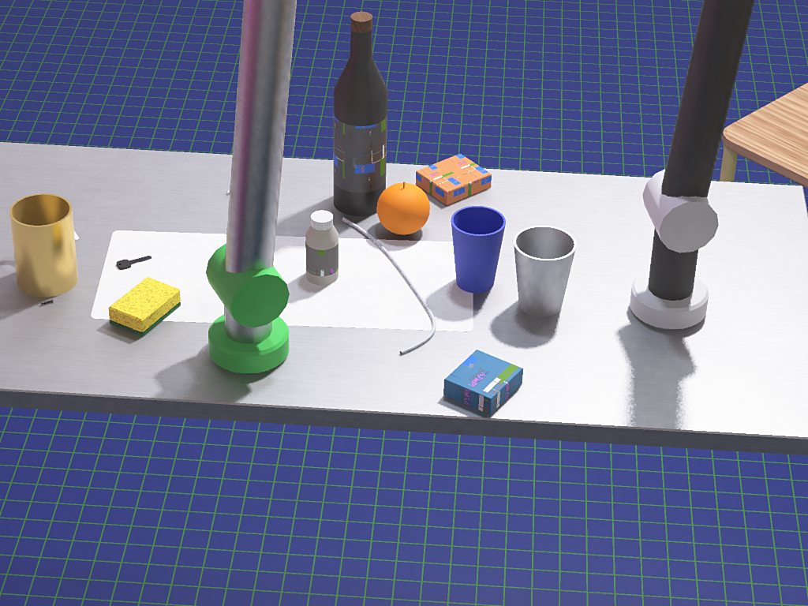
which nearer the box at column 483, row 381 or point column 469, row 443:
the box at column 483, row 381
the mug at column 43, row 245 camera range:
9 feet
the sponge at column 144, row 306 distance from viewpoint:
9 feet
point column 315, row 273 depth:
9 feet
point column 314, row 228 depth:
9 feet
